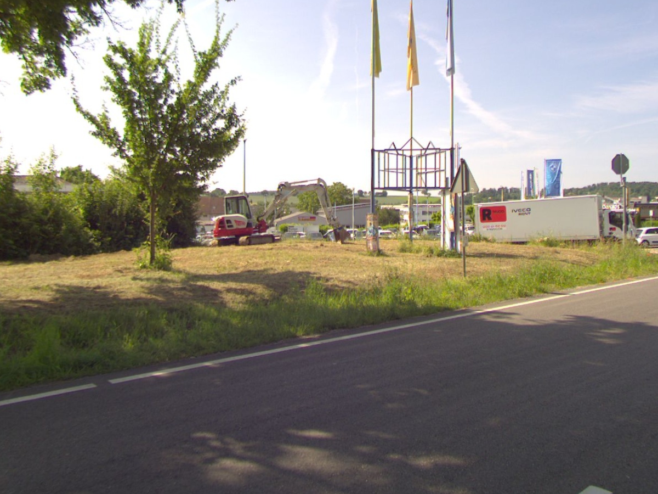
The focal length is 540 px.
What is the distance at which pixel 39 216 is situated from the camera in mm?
21023

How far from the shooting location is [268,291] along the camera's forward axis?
11.3 m

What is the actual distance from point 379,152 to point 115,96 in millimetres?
12156

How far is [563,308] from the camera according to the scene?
9.79 meters

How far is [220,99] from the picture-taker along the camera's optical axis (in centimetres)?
1317

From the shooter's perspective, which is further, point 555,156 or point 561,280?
point 555,156

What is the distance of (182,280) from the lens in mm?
11899

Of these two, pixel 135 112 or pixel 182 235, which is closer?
pixel 135 112

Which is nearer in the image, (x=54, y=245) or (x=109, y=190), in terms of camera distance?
(x=54, y=245)

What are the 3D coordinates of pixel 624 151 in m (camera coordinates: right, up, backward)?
(13.66, 4.28, -25.79)

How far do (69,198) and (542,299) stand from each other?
19.6 metres

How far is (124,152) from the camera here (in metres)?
13.4

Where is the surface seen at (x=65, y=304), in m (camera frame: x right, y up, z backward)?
(-4.19, -0.88, -8.51)

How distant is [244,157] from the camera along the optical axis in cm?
3462

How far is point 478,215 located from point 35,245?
26.6 meters

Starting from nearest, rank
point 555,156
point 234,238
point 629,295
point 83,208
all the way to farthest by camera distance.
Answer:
point 629,295 < point 83,208 < point 234,238 < point 555,156

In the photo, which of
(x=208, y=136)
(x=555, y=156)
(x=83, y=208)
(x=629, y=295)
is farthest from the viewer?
(x=555, y=156)

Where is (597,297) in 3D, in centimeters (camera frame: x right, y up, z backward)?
(531, -95, -1115)

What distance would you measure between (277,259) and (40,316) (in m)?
8.66

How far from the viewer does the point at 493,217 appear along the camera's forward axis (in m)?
35.9

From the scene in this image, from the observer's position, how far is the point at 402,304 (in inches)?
375

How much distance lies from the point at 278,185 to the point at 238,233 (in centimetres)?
300

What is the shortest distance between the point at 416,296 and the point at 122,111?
9146 mm
